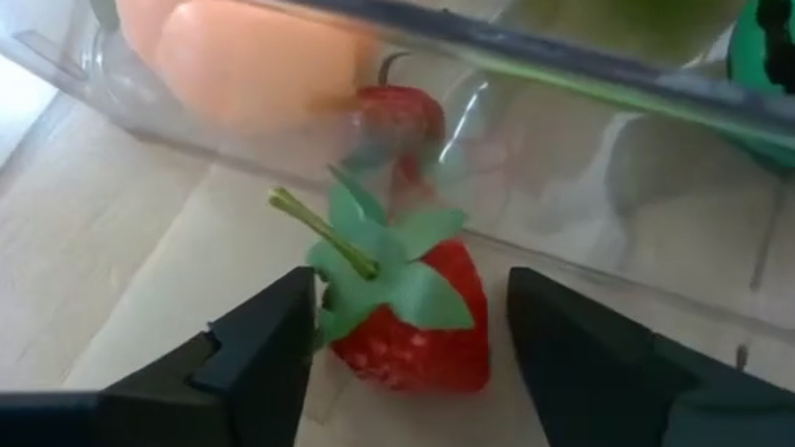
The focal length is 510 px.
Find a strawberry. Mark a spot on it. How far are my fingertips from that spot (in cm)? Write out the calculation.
Where the fingertips would meet: pixel (413, 289), depth: about 11.0 cm
Strawberry: pixel (402, 318), depth: about 9.7 cm
Ahead = object depth - fingertip depth = 9.7 - 11.0 = -1.3 cm
Right of the fingertips: about -0.3 cm
Down from the fingertips: about 0.3 cm
Distance = sqrt(ahead^2 + right^2 + down^2) = sqrt((-1.3)^2 + (-0.3)^2 + 0.3^2) = 1.4 cm
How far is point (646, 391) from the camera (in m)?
0.062
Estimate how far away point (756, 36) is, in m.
0.092
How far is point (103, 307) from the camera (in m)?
0.118
